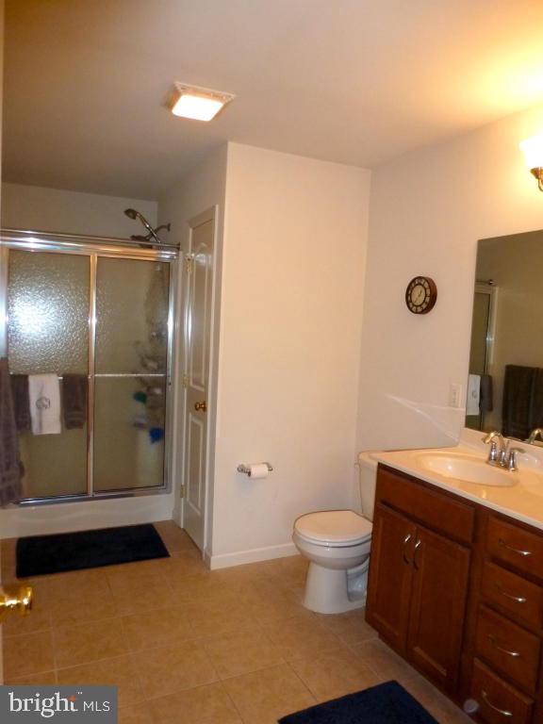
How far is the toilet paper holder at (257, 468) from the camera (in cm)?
295.0
